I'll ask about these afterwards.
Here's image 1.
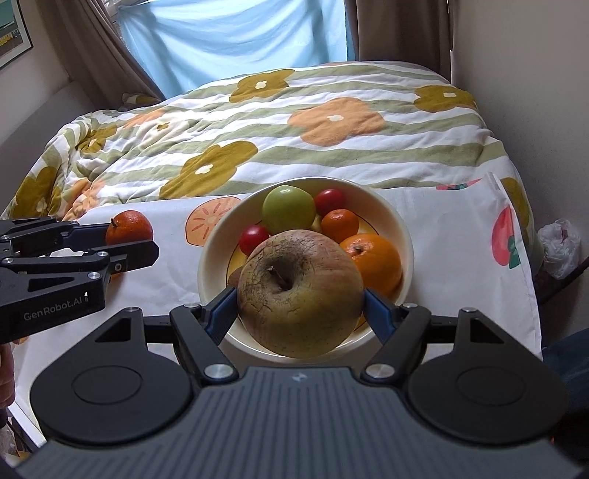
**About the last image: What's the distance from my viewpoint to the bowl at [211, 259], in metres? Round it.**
0.27 meters.

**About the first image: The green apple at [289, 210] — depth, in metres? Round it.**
0.26 meters.

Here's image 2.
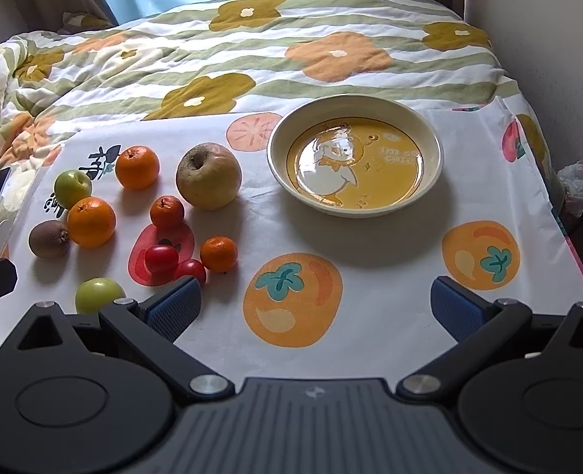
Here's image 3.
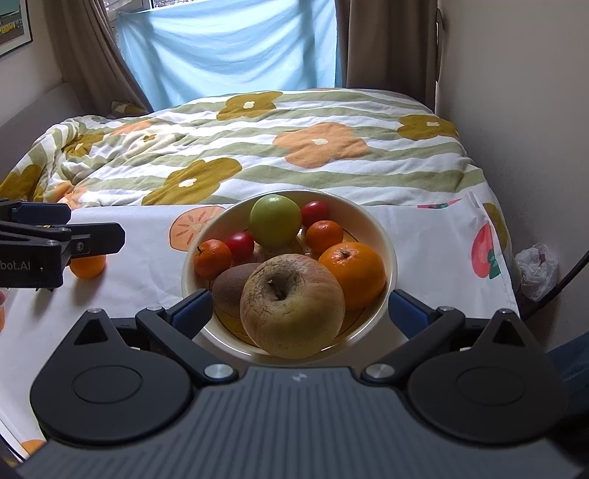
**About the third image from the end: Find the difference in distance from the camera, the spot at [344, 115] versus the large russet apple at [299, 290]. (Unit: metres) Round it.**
0.67 meters.

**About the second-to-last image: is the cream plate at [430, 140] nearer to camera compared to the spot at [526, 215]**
Nope.

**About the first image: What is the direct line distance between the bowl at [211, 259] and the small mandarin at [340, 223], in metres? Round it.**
0.13 meters.

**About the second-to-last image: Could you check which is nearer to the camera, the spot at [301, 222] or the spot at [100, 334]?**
The spot at [100, 334].

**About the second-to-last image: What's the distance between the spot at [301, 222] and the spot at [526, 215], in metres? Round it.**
0.24 meters.

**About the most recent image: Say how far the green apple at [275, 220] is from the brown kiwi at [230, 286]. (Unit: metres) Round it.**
0.08 meters.

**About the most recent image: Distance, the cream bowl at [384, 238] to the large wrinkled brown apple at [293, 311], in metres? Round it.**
0.13 meters.

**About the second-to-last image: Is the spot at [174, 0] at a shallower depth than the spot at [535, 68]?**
Nope.

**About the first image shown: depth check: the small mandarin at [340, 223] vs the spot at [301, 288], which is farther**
The small mandarin at [340, 223].

